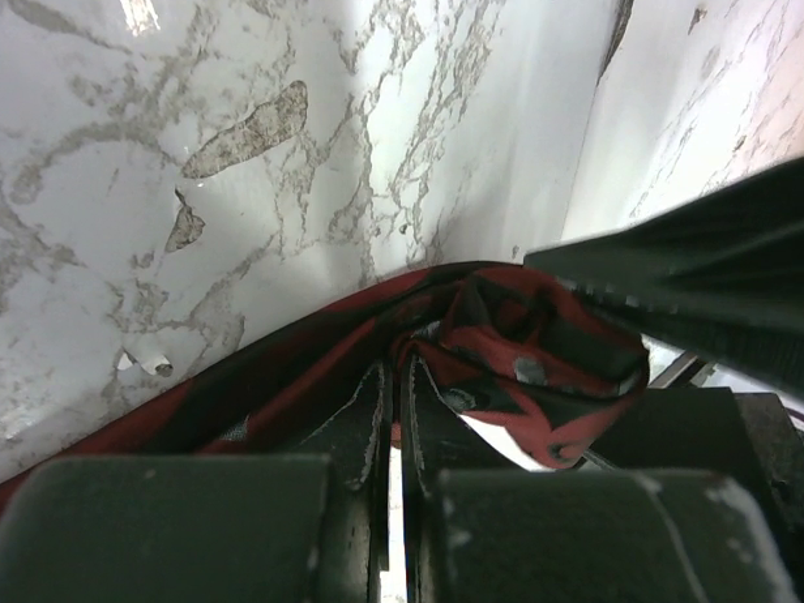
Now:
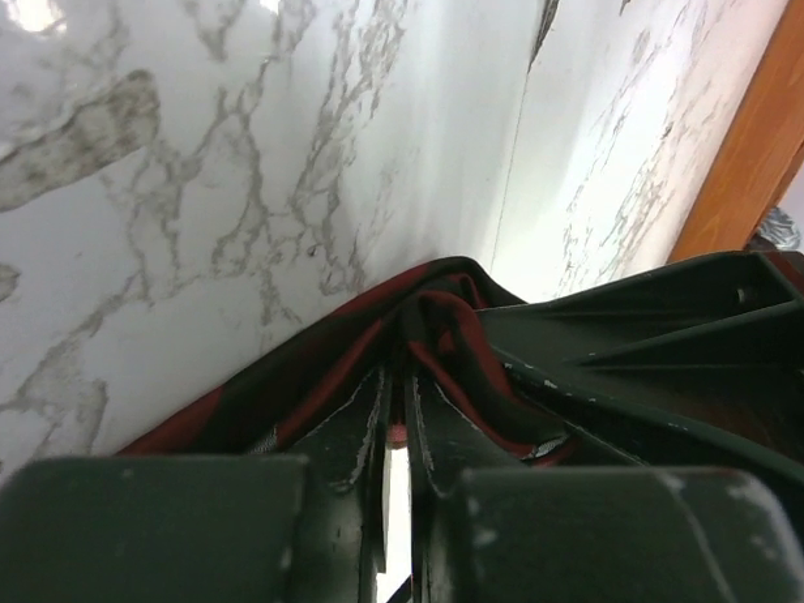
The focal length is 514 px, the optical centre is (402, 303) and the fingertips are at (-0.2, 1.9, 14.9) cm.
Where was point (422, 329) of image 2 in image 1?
[485, 313]
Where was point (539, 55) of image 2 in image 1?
[607, 71]
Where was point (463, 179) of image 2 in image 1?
[533, 178]
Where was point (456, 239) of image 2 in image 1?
[523, 232]
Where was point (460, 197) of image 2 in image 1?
[529, 195]
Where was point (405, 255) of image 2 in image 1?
[478, 241]
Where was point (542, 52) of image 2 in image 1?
[610, 69]
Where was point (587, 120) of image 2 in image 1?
[652, 131]
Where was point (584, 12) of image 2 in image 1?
[651, 32]
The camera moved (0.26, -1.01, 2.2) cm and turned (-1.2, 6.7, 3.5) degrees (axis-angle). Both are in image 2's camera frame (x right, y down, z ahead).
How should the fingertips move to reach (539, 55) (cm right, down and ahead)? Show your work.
Same point in image 1: (607, 71)
Lens distortion: small
Without the rotation = (607, 71) rotated by (1.2, -6.7, -3.5) degrees = (528, 57)
Parallax in x = 528 - 539 = -11 px
Pixels from centre = 528 - 402 = 126 px
Depth = (focal length × move right - pixels from centre × move ahead) / parallax = (514 × 0.26 - 126 × 2.2) / (-11) = (133.64 - 277.2) / (-11) = -143.56 / (-11) = 13.1 cm
Right of the camera = (x - centre x) × depth / focal length = (539 - 402) × 13.1 / 514 = 3.5 cm
Down from the camera = (y - centre y) × depth / focal length = (55 - 303) × 13.1 / 514 = -6.3 cm
From the fingertips = (right, down, depth) - fingertips = (3.5, -6.3, 13.1) - (-0.2, 1.9, 14.9) = (3.7, -8.2, -1.8) cm
Between the fingers? no
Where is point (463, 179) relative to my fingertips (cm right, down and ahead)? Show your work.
Same point in image 1: (533, 178)
Lens distortion: small
Without the rotation = (533, 178) rotated by (1.2, -6.7, -3.5) degrees = (463, 164)
Parallax in y = 164 - 179 = -15 px
Pixels from centre = 164 - 303 = -139 px
Depth = (focal length × move down - pixels from centre × move ahead) / parallax = (514 × (-1.01) - (-139) × 2.2) / (-15) = (-519.14 - (-305.8)) / (-15) = -213.34 / (-15) = 14.2 cm
Right of the camera = (x - centre x) × depth / focal length = (463 - 402) × 14.2 / 514 = 1.7 cm
Down from the camera = (y - centre y) × depth / focal length = (179 - 303) × 14.2 / 514 = -3.4 cm
From the fingertips = (right, down, depth) - fingertips = (1.7, -3.4, 14.2) - (-0.2, 1.9, 14.9) = (1.9, -5.3, -0.7) cm
Between the fingers? no
